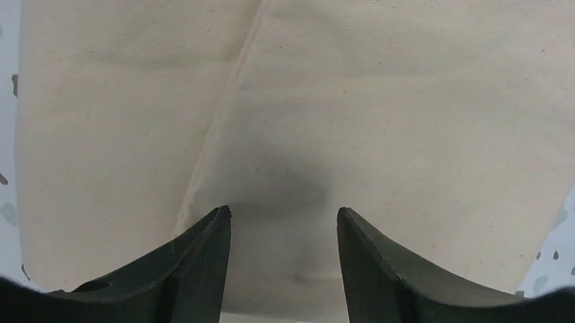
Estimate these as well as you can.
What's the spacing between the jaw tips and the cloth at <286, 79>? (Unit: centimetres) 5.3 centimetres
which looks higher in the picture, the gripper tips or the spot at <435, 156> the spot at <435, 156>
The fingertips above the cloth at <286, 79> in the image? no
